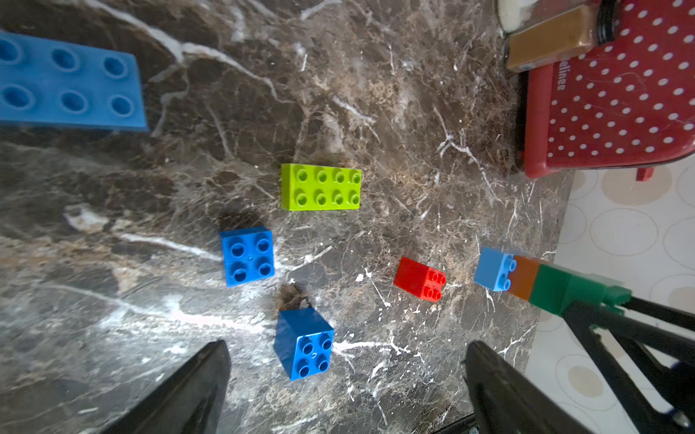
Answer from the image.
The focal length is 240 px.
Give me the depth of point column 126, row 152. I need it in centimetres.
14 centimetres
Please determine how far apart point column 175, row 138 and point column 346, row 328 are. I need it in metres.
0.21 metres
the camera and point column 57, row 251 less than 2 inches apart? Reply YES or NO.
NO
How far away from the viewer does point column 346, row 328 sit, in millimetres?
248 millimetres
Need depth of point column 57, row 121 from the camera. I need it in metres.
0.11 metres
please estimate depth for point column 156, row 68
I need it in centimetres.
14 centimetres
